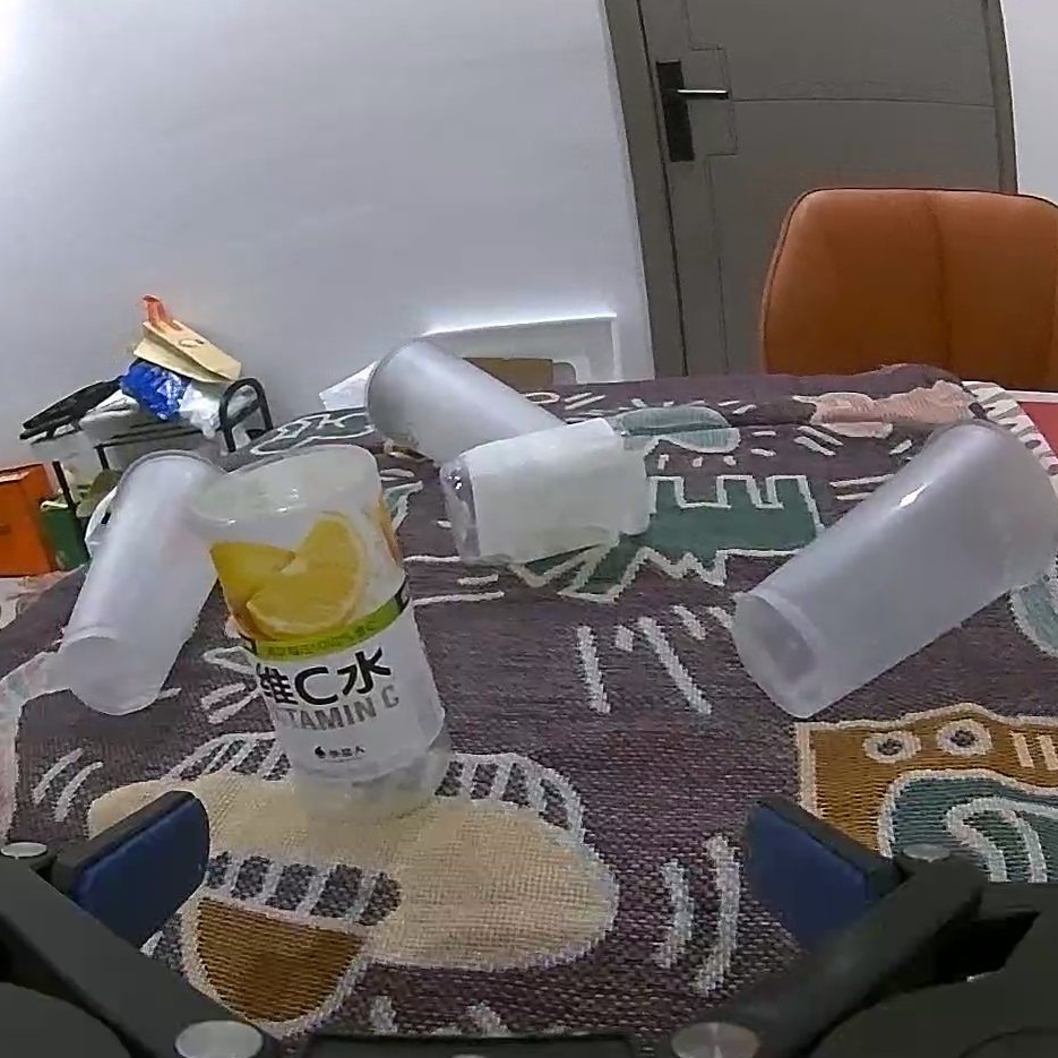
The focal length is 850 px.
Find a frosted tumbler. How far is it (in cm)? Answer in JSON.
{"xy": [963, 527], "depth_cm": 30.8}
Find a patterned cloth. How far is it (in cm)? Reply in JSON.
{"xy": [567, 885], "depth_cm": 27.1}
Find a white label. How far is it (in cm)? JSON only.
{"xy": [360, 711], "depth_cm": 28.2}
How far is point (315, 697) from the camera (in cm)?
27.8
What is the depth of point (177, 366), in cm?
201.1
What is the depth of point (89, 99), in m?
1.792
